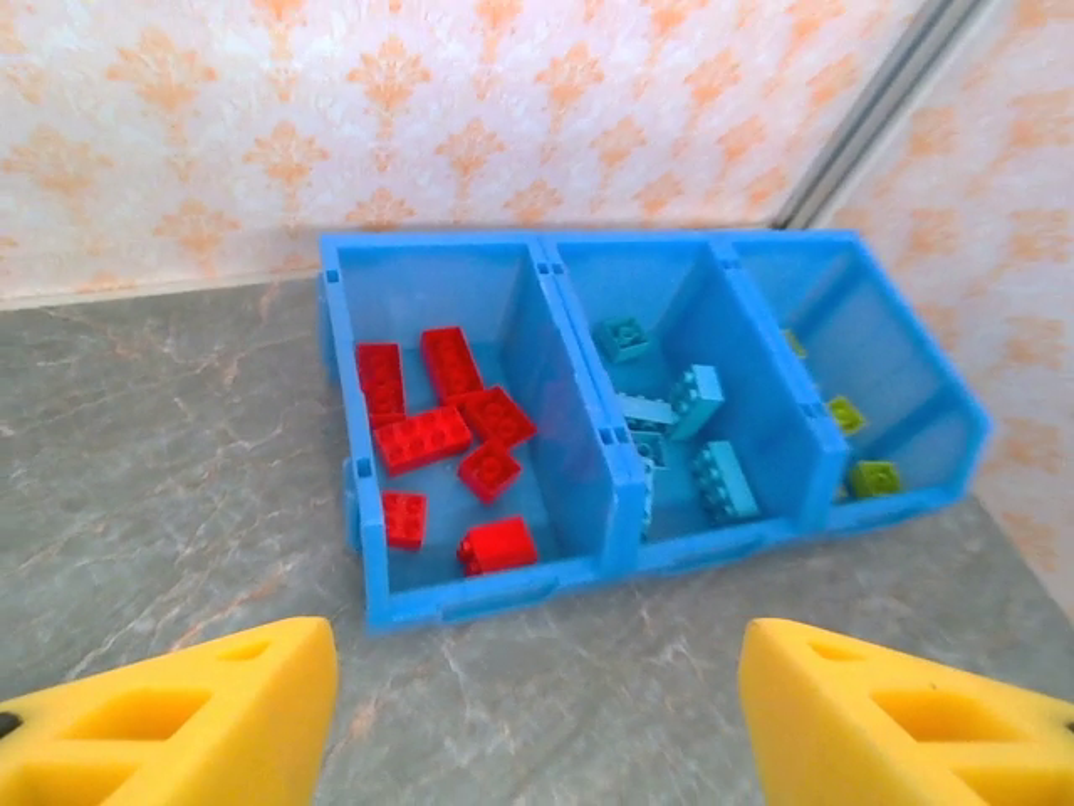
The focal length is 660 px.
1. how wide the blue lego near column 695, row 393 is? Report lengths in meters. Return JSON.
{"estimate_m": 0.041}
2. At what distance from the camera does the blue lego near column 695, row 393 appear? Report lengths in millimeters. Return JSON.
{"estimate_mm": 495}
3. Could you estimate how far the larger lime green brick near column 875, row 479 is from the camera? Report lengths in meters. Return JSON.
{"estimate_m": 0.545}
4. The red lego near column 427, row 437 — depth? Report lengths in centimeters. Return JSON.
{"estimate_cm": 46.5}
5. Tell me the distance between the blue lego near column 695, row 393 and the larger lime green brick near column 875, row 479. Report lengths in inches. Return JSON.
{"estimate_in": 7.3}
